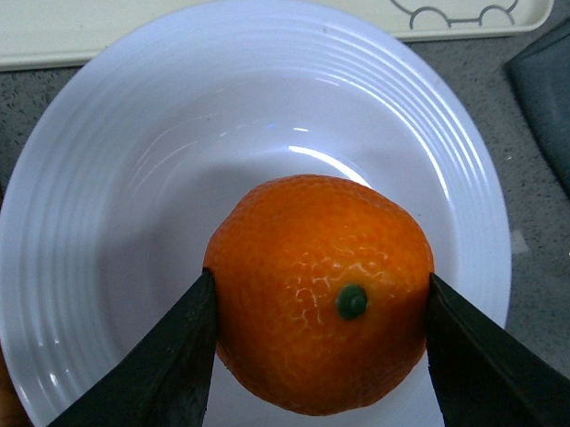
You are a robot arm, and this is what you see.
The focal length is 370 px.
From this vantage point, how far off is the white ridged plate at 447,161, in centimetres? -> 17.2cm
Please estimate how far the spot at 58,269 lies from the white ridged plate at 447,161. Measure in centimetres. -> 16.5cm
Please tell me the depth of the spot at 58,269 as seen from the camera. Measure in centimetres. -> 11.9cm
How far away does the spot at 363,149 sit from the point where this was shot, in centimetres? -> 17.4cm
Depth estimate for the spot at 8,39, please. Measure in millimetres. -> 145mm
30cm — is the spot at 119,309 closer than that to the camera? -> Yes
